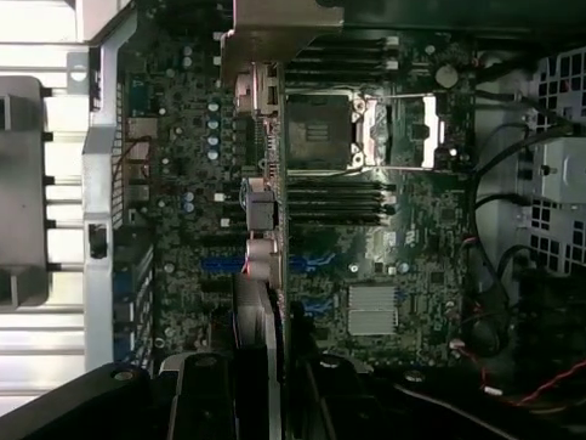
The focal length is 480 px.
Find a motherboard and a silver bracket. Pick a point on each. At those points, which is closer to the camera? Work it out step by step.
Motherboard: at (379, 123), depth ≈ 41.8 cm
Silver bracket: at (279, 17), depth ≈ 10.6 cm
Comparison: 10.6 < 41.8
Closer: silver bracket
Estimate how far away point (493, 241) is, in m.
0.448
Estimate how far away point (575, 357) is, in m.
0.365
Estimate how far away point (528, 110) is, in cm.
44.0
